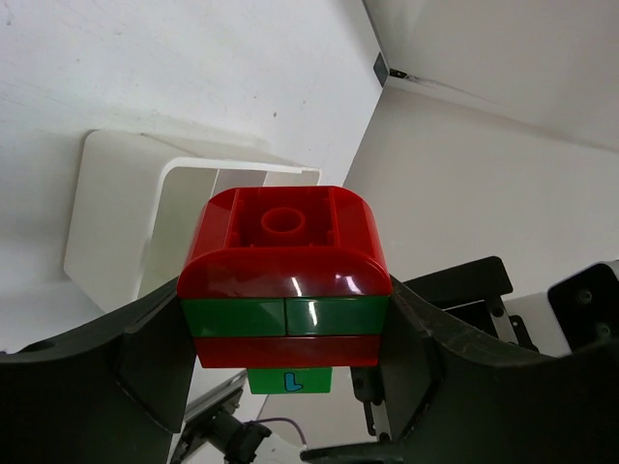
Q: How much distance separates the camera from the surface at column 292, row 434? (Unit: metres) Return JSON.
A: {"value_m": 1.012}
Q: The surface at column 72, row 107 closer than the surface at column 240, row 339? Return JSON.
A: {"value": false}
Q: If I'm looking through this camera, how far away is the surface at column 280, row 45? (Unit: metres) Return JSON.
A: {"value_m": 0.443}
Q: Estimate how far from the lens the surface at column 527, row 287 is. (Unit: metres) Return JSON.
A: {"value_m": 0.804}
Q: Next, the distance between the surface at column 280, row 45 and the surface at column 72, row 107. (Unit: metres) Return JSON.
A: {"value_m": 0.262}
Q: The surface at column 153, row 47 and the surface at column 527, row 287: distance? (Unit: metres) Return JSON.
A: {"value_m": 0.826}
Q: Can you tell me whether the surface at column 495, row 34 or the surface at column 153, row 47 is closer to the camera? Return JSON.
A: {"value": "surface at column 153, row 47"}
